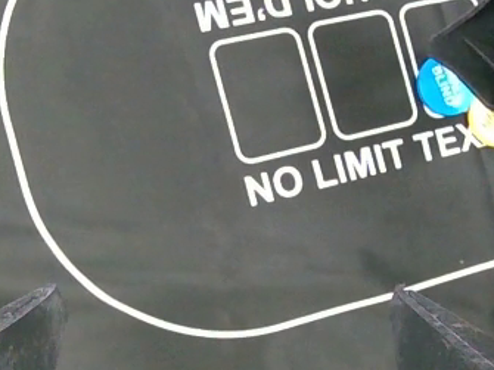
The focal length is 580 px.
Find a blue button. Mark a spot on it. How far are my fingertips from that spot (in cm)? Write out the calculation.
Where the fingertips would meet: pixel (225, 302), depth ≈ 14.9 cm
Blue button: pixel (444, 93), depth ≈ 45.7 cm
Ahead = object depth - fingertip depth = 45.7 - 14.9 = 30.8 cm
Right of the fingertips ≈ 16.1 cm
Down from the fingertips ≈ -12.7 cm
Straight-line distance = sqrt(ahead^2 + right^2 + down^2) = sqrt(30.8^2 + 16.1^2 + (-12.7)^2) = 37.0 cm
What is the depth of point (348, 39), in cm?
45.0
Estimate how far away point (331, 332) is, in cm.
43.6
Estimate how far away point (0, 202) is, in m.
0.395
